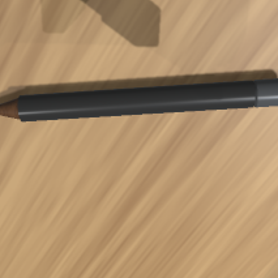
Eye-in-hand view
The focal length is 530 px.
The estimated depth of pixel column 126, row 29 from the camera is 20.4 cm.
In this image, the depth of the pen at column 145, row 101 is roughly 20.7 cm.
In this image, the depth of pixel column 42, row 79 is roughly 21.4 cm.
In camera coordinates, pixel column 112, row 153 has a depth of 23.0 cm.
The camera depth at pixel column 22, row 49 is 20.8 cm.
The distance from the camera to pixel column 52, row 148 is 22.9 cm.
The range from the camera to pixel column 200, row 154 is 23.1 cm.
